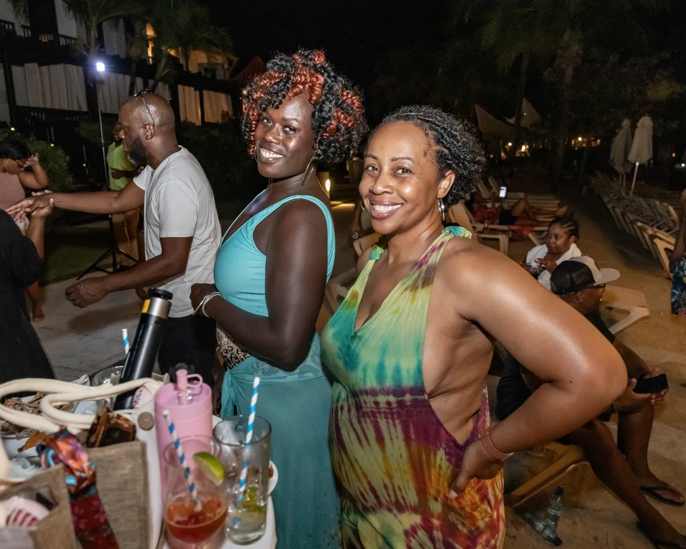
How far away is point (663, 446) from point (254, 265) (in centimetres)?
371

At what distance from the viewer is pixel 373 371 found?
156 cm

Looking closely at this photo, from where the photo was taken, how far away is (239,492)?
1219 mm

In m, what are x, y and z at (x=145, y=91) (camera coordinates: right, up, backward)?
(-1.33, 1.24, -3.27)

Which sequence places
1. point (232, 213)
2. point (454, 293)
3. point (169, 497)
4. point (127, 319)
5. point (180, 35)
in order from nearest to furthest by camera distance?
point (169, 497), point (454, 293), point (127, 319), point (232, 213), point (180, 35)

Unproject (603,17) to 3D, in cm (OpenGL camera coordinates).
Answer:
(1204, 1189, -2242)

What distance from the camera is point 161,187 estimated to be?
282 centimetres

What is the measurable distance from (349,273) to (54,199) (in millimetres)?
4386

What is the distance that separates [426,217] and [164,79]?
2428cm

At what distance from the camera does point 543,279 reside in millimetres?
5055

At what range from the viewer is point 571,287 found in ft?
10.9

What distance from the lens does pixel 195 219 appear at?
9.27 ft

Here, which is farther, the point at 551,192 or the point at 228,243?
the point at 551,192

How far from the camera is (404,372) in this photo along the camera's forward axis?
1492mm

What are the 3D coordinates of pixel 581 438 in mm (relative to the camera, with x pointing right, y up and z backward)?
(1429, -983, -2900)

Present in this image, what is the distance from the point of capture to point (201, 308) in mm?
1970

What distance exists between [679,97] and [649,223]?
14994mm

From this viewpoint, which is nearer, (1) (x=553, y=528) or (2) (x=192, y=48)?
(1) (x=553, y=528)

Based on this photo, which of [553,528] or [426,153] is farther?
[553,528]

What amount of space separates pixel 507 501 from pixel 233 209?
14627 millimetres

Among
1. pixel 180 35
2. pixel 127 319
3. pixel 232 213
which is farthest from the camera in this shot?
pixel 180 35

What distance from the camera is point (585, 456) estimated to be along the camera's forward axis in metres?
3.04

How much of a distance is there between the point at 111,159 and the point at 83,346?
3.53m
